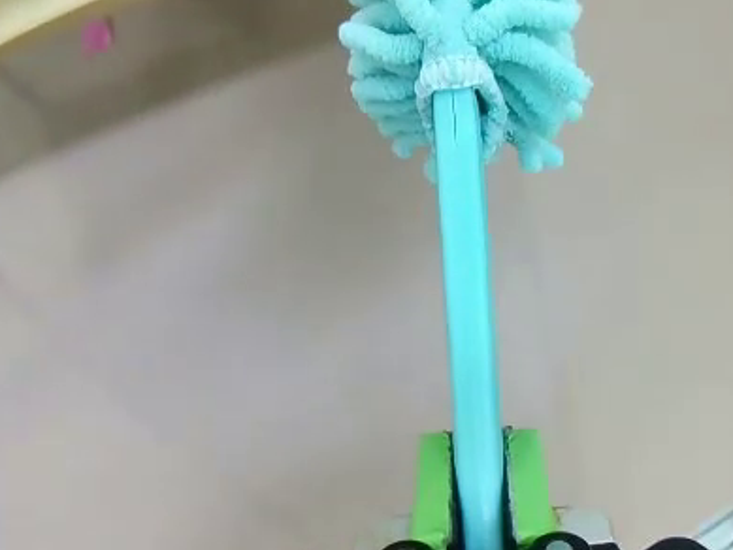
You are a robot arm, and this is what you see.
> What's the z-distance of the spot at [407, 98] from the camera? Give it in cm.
Approximately 14.7 cm
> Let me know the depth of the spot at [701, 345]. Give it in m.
Approximately 0.443 m
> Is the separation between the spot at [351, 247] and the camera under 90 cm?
Yes
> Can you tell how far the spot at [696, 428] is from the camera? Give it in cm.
Approximately 43.4 cm
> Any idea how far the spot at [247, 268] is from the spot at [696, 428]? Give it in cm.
Approximately 32.4 cm
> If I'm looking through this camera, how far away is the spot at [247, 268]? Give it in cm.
Approximately 42.4 cm
